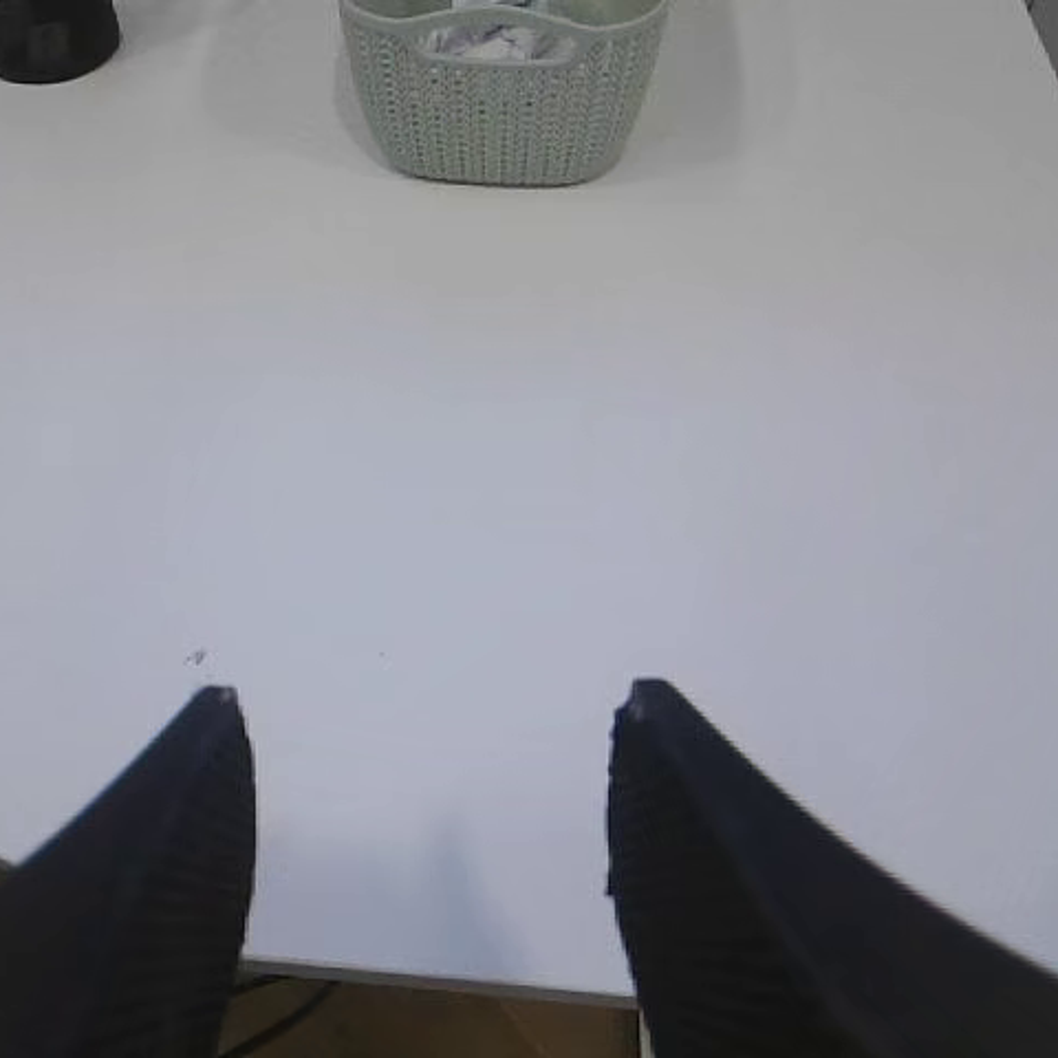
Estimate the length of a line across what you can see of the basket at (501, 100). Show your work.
Real span ≈ 13.4 cm
Edge pixels: (358, 93), (646, 93)
Span in pixels = 646 - 358 = 288 px
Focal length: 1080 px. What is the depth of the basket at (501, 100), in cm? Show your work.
Depth = focal length * real span / span in pixels = 1080 * 13.4 / 288 = 50.2 cm
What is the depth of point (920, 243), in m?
0.51
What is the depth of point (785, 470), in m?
0.43
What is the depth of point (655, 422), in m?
0.45
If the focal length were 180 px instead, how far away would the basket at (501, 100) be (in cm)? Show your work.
Depth = focal length * real span / span in pixels = 180 * 13.4 / 288 = 8.4 cm
